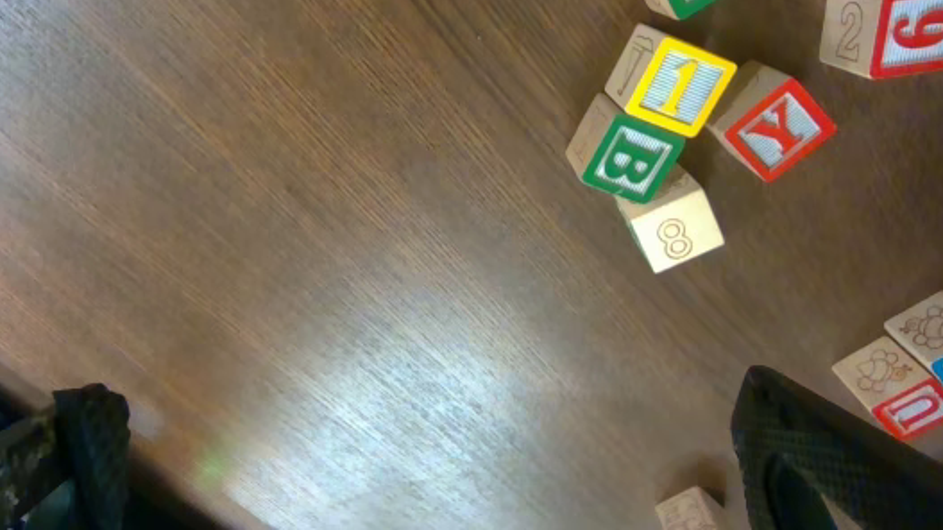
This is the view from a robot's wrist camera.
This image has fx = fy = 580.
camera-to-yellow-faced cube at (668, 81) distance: 8.2 inches.
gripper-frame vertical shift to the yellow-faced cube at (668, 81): 0.9 inches up.
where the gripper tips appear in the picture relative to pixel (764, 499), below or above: Above.
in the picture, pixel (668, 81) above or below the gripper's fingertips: Above.
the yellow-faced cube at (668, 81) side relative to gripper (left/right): Right.
